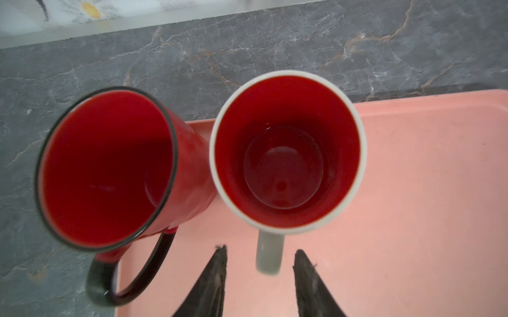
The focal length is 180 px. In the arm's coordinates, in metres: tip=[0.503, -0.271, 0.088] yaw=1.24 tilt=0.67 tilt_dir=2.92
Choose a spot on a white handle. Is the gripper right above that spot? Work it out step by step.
White handle: at (269, 255)
Going straight down, the gripper lands at: (259, 253)
Gap right in the picture ≈ 0.006 m
Gap up in the picture ≈ -0.001 m
Picture right, in the arm's axes = (cos(yaw), sin(yaw)) = (cos(1.24), sin(1.24)) = (0.325, 0.946)
Picture up, in the arm's axes = (-sin(yaw), cos(yaw)) = (-0.946, 0.325)
Move = gap right × picture right + gap up × picture up = 0.006 × (0.325, 0.946) + (-0.001) × (-0.946, 0.325) = (0.003, 0.005) m
Goal = tip + move = (0.503, -0.271) + (0.003, 0.005) = (0.506, -0.266) m
Distance to move = √(0.003² + 0.005²) = 0.006 m
Lined up (within 0.02 m)? 0.006 < 0.02, so yes
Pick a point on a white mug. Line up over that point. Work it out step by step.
White mug: at (286, 153)
Going straight down, the gripper lands at: (259, 253)
Gap right in the picture ≈ 0.022 m
Gap up in the picture ≈ 0.069 m
Picture right, in the arm's axes = (cos(yaw), sin(yaw)) = (cos(1.24), sin(1.24)) = (0.325, 0.946)
Picture up, in the arm's axes = (-sin(yaw), cos(yaw)) = (-0.946, 0.325)
Move = gap right × picture right + gap up × picture up = 0.022 × (0.325, 0.946) + 0.069 × (-0.946, 0.325) = (-0.058, 0.043) m
Goal = tip + move = (0.503, -0.271) + (-0.058, 0.043) = (0.445, -0.228) m
Distance to move = √((-0.058)² + 0.043²) = 0.072 m
Lined up before the move (within 0.02 m)? 0.072 ≥ 0.02, so no
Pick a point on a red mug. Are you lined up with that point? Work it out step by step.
Red mug: at (110, 169)
Going straight down, the gripper lands at: (259, 253)
Gap right in the picture ≈ -0.120 m
Gap up in the picture ≈ 0.050 m
Picture right, in the arm's axes = (cos(yaw), sin(yaw)) = (cos(1.24), sin(1.24)) = (0.325, 0.946)
Picture up, in the arm's axes = (-sin(yaw), cos(yaw)) = (-0.946, 0.325)
Move = gap right × picture right + gap up × picture up = -0.120 × (0.325, 0.946) + 0.050 × (-0.946, 0.325) = (-0.086, -0.097) m
Goal = tip + move = (0.503, -0.271) + (-0.086, -0.097) = (0.417, -0.368) m
Distance to move = √((-0.086)² + (-0.097)²) = 0.130 m
Lined up (within 0.02 m)? 0.130 ≥ 0.02, so no
